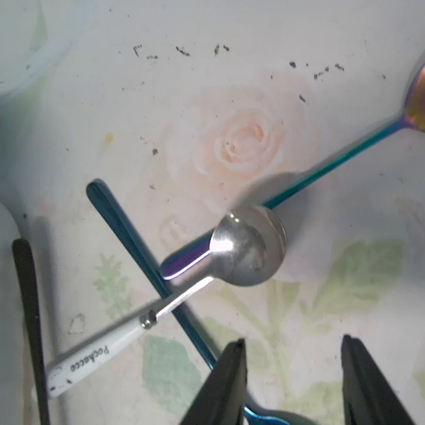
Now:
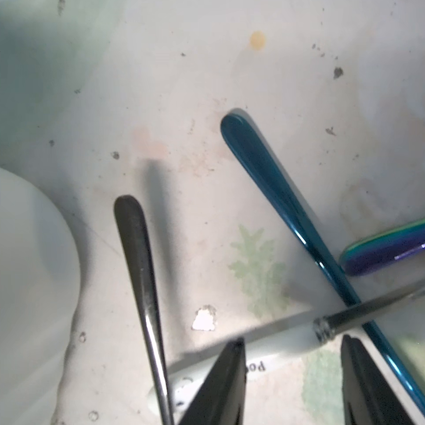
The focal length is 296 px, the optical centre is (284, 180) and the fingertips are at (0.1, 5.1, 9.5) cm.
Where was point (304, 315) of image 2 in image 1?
[140, 312]
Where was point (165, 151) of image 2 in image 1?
[55, 209]
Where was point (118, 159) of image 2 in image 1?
[26, 218]
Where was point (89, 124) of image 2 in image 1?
[9, 197]
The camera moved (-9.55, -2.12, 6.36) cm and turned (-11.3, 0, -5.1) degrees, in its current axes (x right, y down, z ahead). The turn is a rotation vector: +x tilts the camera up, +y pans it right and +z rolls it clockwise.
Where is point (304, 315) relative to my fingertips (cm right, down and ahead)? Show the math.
Match in image 1: (140, 312)
Lens distortion: small
Without the rotation = (140, 312) rotated by (11.3, 0, 5.1) degrees = (141, 235)
Disparity in x = 141 - 304 = -163 px
Pixels from centre = 141 - 284 = -143 px
Depth = (focal length × move right - pixels from centre × move ahead) / disparity = (296 × (-9.55) - (-143) × 6.36) / (-163) = (-2826.8 - (-909.48)) / (-163) = -1917.32 / (-163) = 11.8 cm
Right of the camera ≈ 0.8 cm
Down from the camera ≈ 5.0 cm
From the fingertips = (right, down, depth) - fingertips = (0.8, 5.0, 11.8) - (0.1, 5.1, 9.5) = (0.7, -0.1, 2.3) cm
Between the fingers? no
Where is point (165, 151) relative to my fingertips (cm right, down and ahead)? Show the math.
Match in image 1: (55, 209)
Lens distortion: small
Without the rotation = (55, 209) rotated by (11.3, 0, 5.1) degrees = (54, 130)
Disparity in x = 54 - 165 = -111 px
Pixels from centre = 54 - 284 = -230 px
Depth = (focal length × move right - pixels from centre × move ahead) / disparity = (296 × (-9.55) - (-230) × 6.36) / (-111) = (-2826.8 - (-1462.8)) / (-111) = -1364 / (-111) = 12.3 cm
Right of the camera = (x - centre x) × depth / focal length = (165 - 284) × 12.3 / 296 = -4.9 cm
Down from the camera = (y - centre y) × depth / focal length = (151 - 180) × 12.3 / 296 = -1.2 cm
From the fingertips = (right, down, depth) - fingertips = (-4.9, -1.2, 12.3) - (0.1, 5.1, 9.5) = (-5.0, -6.3, 2.8) cm
Between the fingers? no
